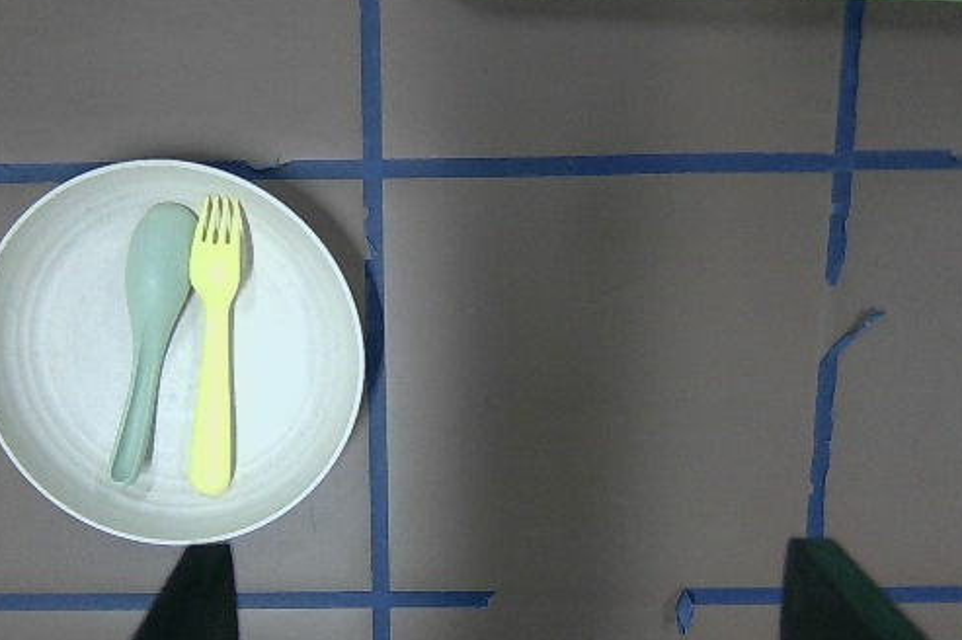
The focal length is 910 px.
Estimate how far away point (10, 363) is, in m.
0.481
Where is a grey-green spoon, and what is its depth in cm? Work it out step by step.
Position in the image: (159, 285)
Edges: (142, 463), (164, 204)
Apparent size = √((164 - 142)² + (463 - 204)²) = 260 px
Physical size ≈ 14.2 cm
Distance from the camera = focal length × physical size / apparent size = 910 × 14.2 / 260 = 49.7 cm
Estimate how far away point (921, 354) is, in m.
0.483
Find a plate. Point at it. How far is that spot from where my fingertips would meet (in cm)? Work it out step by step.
Where the fingertips would meet: pixel (507, 563), depth ≈ 15.9 cm
Plate: pixel (49, 307), depth ≈ 48.4 cm
Forward = object depth - fingertip depth = 48.4 - 15.9 = 32.5 cm
Right of the fingertips ≈ -21.9 cm
Down from the fingertips ≈ -5.7 cm
Straight-line distance = √(forward² + right² + down²) = √(32.5² + (-21.9)² + (-5.7)²) = 39.6 cm
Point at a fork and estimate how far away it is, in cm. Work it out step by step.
Position in the image: (215, 268)
Edges: (216, 198), (216, 492)
Apparent size = 492 - 198 = 294 px
Physical size ≈ 15.6 cm
Distance from the camera = focal length × physical size / apparent size = 910 × 15.6 / 294 = 48.3 cm
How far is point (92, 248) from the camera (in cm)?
47.9
